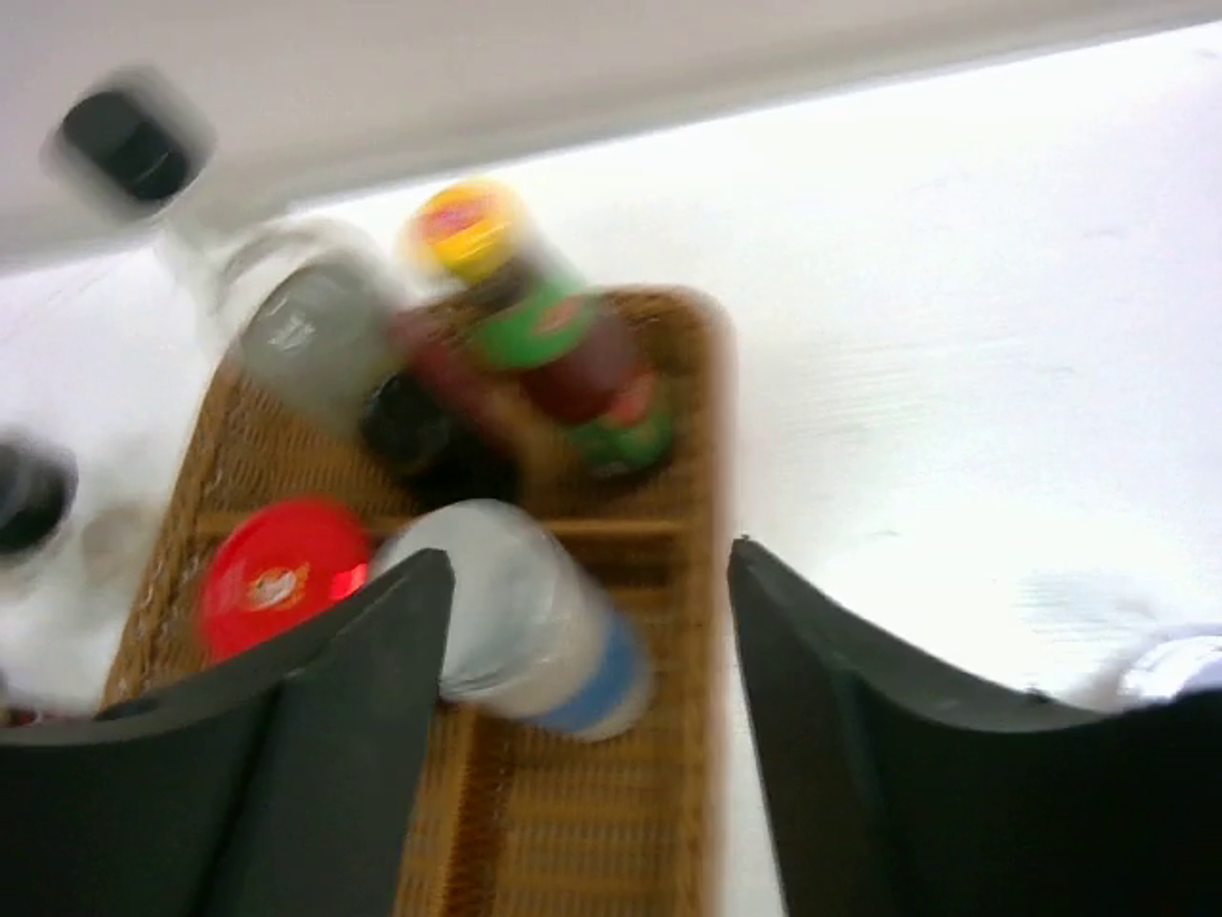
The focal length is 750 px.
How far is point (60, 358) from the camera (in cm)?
56.1
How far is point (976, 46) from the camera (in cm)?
48.4
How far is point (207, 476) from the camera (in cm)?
40.6
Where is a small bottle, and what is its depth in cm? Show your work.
Location: (548, 333)
Endpoints: (500, 370), (590, 291)
Size in the image = √((590 - 500)² + (370 - 291)²) = 120 px
Physical size ≈ 4.5 cm
Distance = focal length × physical size / size in the image = 750 × 4.5 / 120 = 28.1 cm
